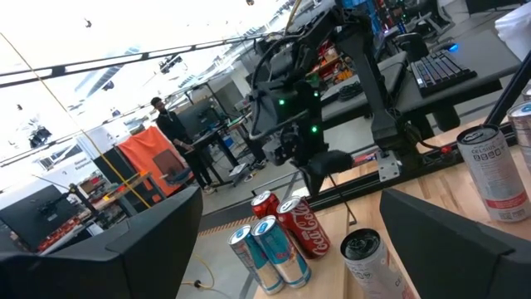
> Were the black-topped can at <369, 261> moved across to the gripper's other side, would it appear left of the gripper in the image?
yes
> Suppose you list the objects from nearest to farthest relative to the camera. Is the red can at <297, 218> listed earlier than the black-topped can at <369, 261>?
no
